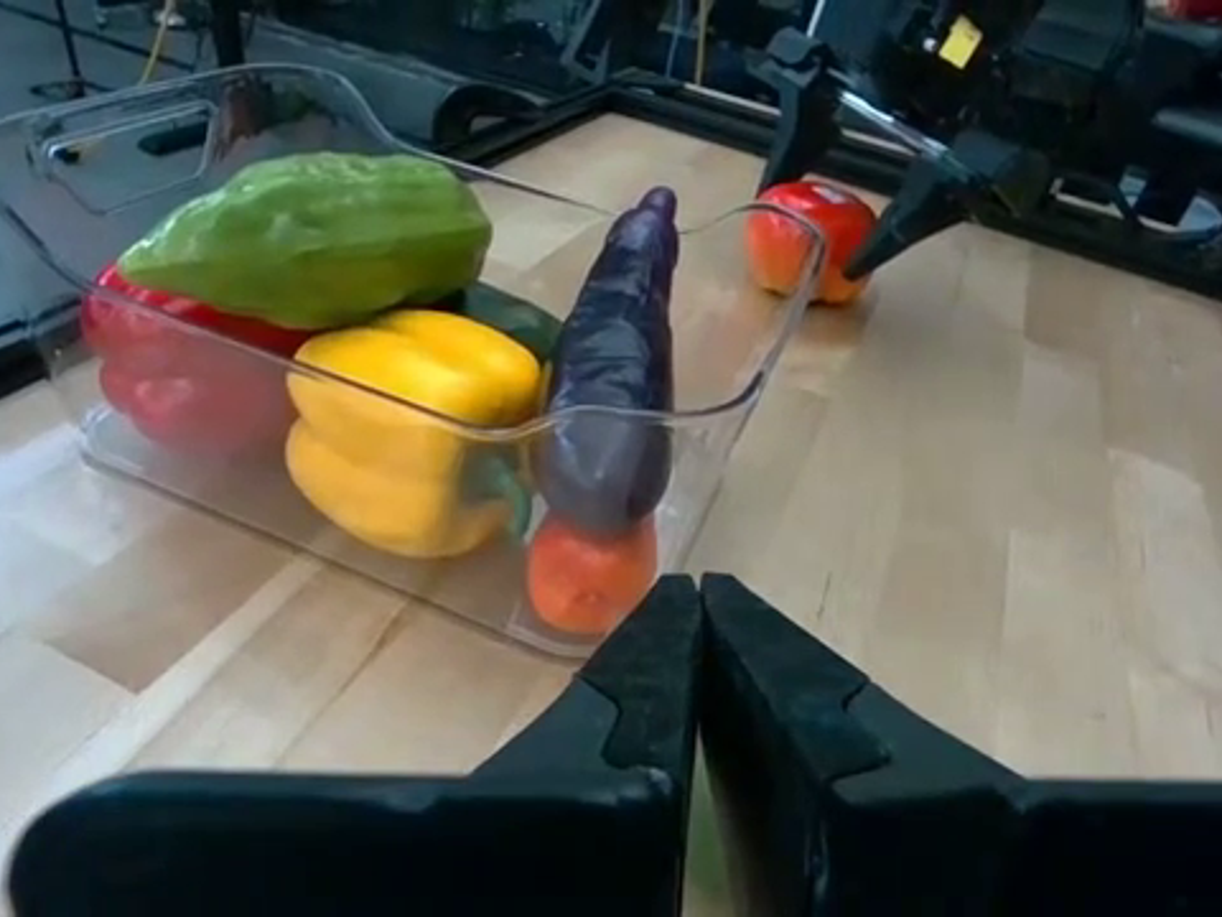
To place a cup beside the yellow pepper @ (416,485) on the side away from the purple eggplant, should it go right or left of the yellow pepper @ (416,485) in the image?

Left.

Drag the green gourd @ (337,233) horizontally toward the nearest side edge of the frame. Which of its sides is at the front, left or right?

Left.

To make the purple eggplant bump the yellow pepper @ (416,485) by a sideways shove, should the shove go leftward or rightward, as the camera sees it?

Leftward.

A person stands in front of the camera, facing it. Which of their hands, right or left, is farther from the green gourd?

Left.

Reading the picture as a north-up map, is the purple eggplant further north than the green gourd?

No.

If you spun the picture half a turn, which of the purple eggplant or the green gourd would sit higher in the frame?

The purple eggplant.

